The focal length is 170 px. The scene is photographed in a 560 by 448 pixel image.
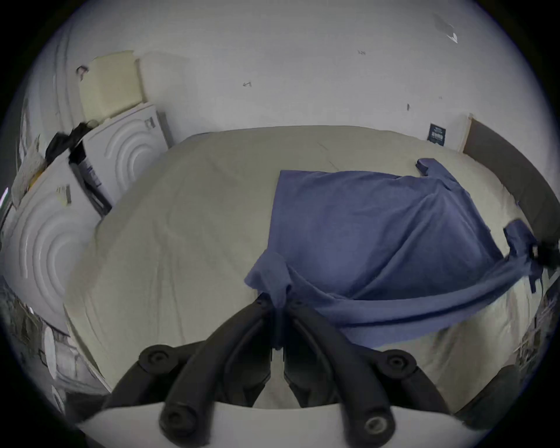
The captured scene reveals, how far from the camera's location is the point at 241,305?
0.646ft

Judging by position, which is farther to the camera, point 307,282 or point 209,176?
point 209,176

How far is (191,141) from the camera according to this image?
767mm

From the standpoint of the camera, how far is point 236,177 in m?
0.411

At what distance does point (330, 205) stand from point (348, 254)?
0.108 m

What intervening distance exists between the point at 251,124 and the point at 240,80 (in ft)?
0.944

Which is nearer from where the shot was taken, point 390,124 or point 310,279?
point 310,279

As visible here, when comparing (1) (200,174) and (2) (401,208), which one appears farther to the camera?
(1) (200,174)

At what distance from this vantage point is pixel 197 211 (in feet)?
1.094

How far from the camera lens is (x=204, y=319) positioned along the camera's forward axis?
18.5 centimetres

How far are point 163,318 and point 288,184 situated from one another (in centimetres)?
34.8

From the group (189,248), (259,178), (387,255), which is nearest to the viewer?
(387,255)

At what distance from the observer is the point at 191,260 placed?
9.84 inches

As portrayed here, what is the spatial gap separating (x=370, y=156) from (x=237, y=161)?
434mm

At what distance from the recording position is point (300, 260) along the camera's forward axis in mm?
235

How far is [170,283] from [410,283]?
364 mm

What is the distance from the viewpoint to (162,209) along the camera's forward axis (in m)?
0.358

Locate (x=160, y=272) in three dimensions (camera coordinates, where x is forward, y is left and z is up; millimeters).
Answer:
(238, 213, -85)

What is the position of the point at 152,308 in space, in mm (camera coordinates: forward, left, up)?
(194, 209, -137)

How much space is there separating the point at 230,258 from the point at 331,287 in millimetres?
154

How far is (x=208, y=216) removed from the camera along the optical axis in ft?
1.044

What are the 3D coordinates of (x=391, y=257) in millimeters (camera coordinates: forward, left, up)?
(214, -171, -51)

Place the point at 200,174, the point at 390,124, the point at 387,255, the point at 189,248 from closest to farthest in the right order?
the point at 387,255 < the point at 189,248 < the point at 200,174 < the point at 390,124
